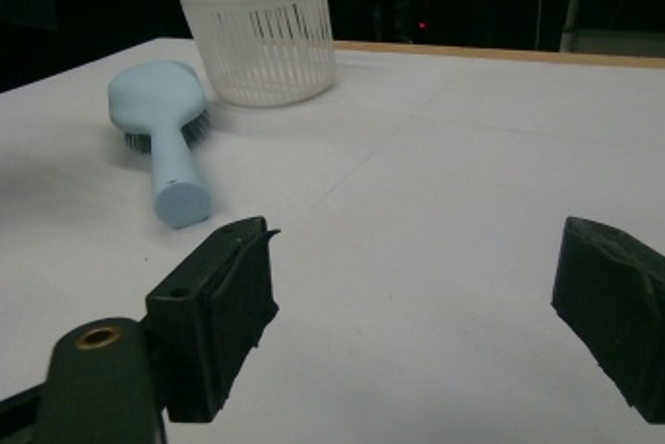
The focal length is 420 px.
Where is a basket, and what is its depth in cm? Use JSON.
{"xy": [260, 37], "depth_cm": 33.6}
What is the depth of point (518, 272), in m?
0.191
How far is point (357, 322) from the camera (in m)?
0.177
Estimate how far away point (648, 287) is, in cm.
7.3
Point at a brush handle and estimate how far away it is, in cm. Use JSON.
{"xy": [181, 194], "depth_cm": 22.9}
